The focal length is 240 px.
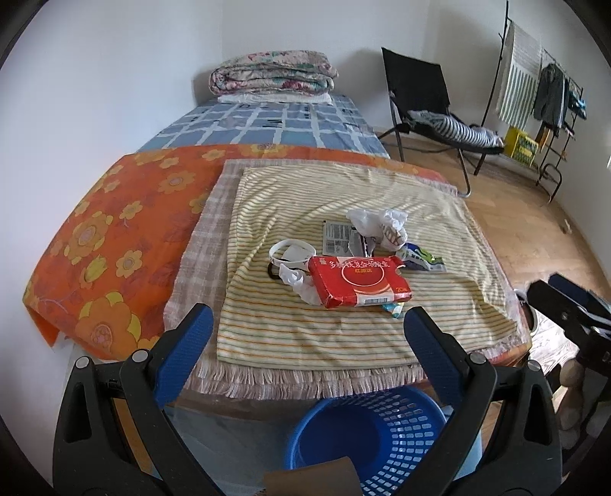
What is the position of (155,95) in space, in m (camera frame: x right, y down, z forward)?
(-0.694, -0.669, 0.767)

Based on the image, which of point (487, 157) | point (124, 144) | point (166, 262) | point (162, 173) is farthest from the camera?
point (487, 157)

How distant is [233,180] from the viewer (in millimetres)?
510

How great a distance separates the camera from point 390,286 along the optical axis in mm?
301

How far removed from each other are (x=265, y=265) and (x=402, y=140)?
1863mm

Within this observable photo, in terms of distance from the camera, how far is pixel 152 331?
269 mm

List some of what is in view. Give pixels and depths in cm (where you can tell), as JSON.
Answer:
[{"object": "black folding chair", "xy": [428, 102], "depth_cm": 129.3}, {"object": "blue mesh basket", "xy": [366, 435]}, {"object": "clothes rack", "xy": [533, 89]}, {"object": "striped yellow cloth", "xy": [344, 343], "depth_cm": 28.4}, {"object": "red carton", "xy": [358, 279], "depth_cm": 29.8}, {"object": "white band", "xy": [292, 252]}]

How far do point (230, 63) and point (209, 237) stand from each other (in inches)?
46.72

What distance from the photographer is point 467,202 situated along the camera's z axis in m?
1.18

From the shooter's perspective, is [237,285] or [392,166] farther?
[392,166]

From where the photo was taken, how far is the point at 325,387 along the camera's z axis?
9.60 inches

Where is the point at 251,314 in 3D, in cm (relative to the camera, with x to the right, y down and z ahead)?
(-7.3, 9.9, 29.9)

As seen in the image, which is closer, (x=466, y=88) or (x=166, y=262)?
(x=166, y=262)

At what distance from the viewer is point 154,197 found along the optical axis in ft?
1.57

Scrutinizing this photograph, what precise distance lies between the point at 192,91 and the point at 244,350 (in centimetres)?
145.9

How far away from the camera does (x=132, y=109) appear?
641 millimetres

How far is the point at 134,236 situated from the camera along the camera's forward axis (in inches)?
15.34

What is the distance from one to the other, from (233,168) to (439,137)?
93.8cm
